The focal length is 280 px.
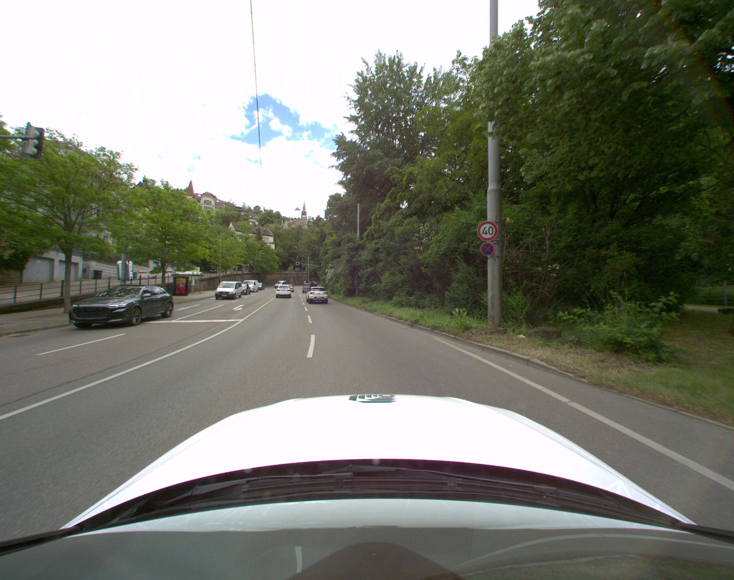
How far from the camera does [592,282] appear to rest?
30.3 feet

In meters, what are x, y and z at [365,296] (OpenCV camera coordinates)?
(-0.13, 0.54, 25.04)

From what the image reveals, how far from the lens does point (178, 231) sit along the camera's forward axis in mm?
22760

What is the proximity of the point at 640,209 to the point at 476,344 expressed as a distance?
33.2 ft

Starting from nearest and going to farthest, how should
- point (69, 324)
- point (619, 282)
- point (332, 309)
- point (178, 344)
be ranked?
1. point (178, 344)
2. point (619, 282)
3. point (69, 324)
4. point (332, 309)

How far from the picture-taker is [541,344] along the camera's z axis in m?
6.59

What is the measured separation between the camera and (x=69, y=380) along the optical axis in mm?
5228

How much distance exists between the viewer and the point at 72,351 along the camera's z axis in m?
7.44

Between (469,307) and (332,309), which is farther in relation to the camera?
(332,309)

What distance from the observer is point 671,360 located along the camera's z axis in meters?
4.99

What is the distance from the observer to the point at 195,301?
26.9 m

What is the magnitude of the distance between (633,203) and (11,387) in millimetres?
21807

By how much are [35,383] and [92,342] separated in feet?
15.2

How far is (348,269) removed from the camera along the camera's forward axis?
2590cm

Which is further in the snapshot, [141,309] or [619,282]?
[141,309]

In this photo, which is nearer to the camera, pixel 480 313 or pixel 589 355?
pixel 589 355

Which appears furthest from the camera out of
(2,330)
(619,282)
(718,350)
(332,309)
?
(332,309)

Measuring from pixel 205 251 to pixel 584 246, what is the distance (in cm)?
3033

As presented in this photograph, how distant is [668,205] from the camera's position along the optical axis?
38.5 ft

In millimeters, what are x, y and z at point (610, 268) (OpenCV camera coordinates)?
(7334, -648, 8459)

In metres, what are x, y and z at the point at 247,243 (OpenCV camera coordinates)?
(-23.92, -9.21, 56.42)

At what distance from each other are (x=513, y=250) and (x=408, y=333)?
5.21 metres

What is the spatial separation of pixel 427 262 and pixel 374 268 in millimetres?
8289
